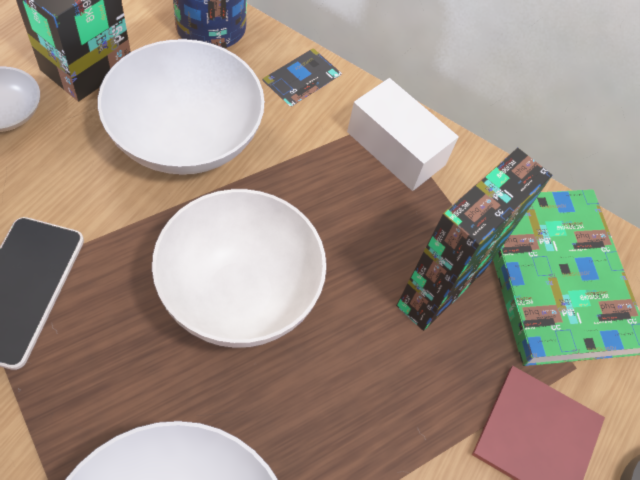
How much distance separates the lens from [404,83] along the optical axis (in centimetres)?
114.8

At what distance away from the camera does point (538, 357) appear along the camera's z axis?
26.45 inches

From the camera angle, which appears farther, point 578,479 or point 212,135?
point 212,135

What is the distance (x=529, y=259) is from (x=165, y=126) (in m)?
0.424

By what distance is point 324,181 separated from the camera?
2.514 feet

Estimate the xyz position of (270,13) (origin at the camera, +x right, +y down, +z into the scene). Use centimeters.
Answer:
(-8.7, -39.9, 121.3)

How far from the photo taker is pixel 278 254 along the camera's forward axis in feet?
2.292

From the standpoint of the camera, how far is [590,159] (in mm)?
1039

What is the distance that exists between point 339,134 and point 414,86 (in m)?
0.384

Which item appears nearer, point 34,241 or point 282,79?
point 34,241

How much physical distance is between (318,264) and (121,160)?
261 mm

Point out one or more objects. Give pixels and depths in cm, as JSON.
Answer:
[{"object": "box", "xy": [471, 236], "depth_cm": 53.6}, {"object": "tile", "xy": [537, 432], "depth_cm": 64.3}]

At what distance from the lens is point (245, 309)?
676 millimetres

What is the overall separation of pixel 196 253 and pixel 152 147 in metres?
0.150

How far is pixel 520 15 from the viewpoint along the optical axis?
93.0 cm

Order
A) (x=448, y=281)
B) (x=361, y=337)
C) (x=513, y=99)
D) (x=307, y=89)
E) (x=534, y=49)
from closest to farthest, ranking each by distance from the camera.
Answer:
1. (x=448, y=281)
2. (x=361, y=337)
3. (x=307, y=89)
4. (x=534, y=49)
5. (x=513, y=99)

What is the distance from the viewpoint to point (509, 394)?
65.9 cm

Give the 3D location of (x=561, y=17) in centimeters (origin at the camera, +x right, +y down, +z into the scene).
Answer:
(31.5, -29.0, 89.7)
